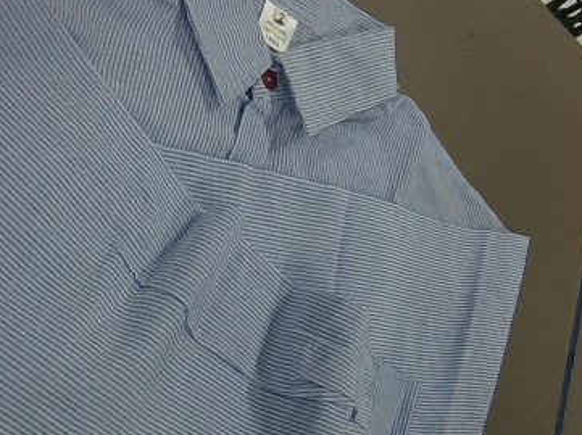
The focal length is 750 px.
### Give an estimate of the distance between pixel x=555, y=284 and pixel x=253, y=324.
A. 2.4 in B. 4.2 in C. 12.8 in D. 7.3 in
C. 12.8 in

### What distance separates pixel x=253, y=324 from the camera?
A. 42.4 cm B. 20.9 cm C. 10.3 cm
A. 42.4 cm

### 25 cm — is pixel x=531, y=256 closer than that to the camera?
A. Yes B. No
B. No

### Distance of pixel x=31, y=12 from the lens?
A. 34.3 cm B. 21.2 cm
A. 34.3 cm

